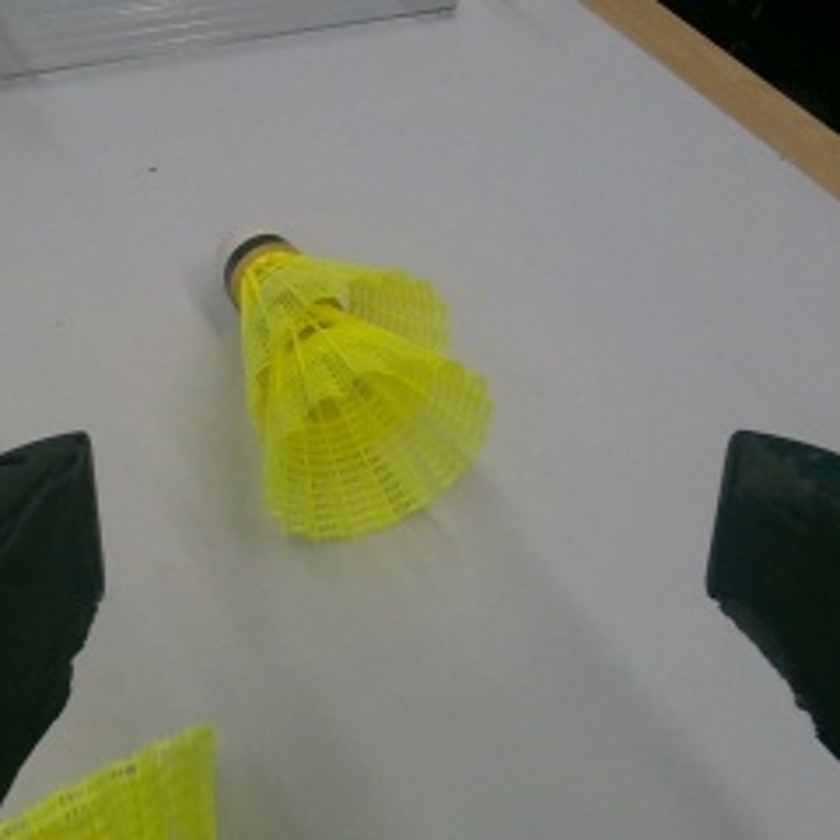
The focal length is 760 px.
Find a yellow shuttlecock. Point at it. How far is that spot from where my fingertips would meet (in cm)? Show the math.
Where the fingertips would meet: pixel (398, 464), depth ≈ 11.2 cm
Yellow shuttlecock: pixel (369, 407), depth ≈ 23.1 cm
Forward = object depth - fingertip depth = 23.1 - 11.2 = 11.9 cm
Right of the fingertips ≈ 0.1 cm
Down from the fingertips ≈ -1.0 cm
Total distance = √(forward² + right² + down²) = √(11.9² + 0.1² + (-1.0)²) = 11.9 cm
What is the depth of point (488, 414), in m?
0.252
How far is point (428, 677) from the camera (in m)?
0.200
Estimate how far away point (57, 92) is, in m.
0.311
